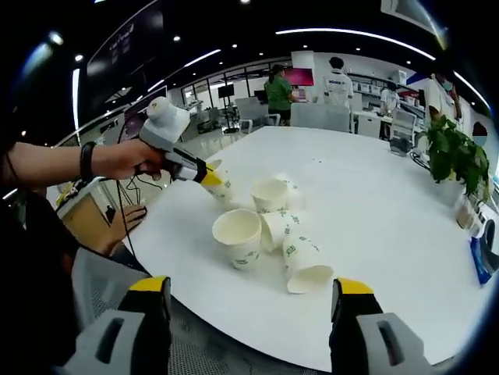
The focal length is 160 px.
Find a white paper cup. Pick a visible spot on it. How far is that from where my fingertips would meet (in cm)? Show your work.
Where the fingertips would meet: pixel (264, 265), depth ≈ 12.8 cm
White paper cup: pixel (236, 230), depth ≈ 25.9 cm
Forward = object depth − fingertip depth = 25.9 − 12.8 = 13.1 cm
Right of the fingertips ≈ -3.3 cm
Down from the fingertips ≈ -0.4 cm
Distance = √(forward² + right² + down²) = √(13.1² + (-3.3)² + (-0.4)²) = 13.5 cm
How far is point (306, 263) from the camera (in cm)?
19.6
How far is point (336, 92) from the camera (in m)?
1.54
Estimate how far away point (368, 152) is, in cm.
62.6
